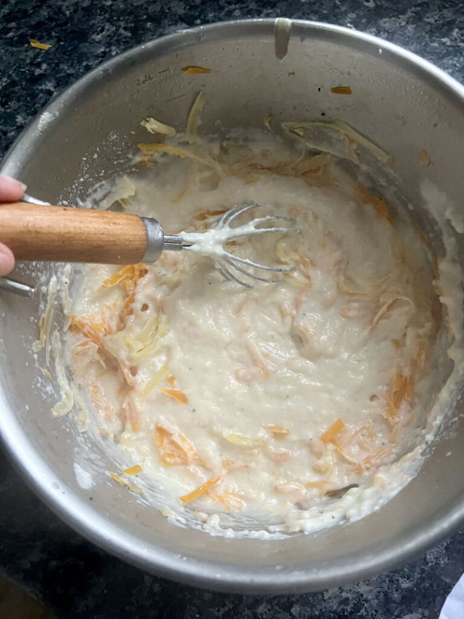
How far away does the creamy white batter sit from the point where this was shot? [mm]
389
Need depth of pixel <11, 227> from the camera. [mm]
308
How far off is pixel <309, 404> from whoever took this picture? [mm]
378
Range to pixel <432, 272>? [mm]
395
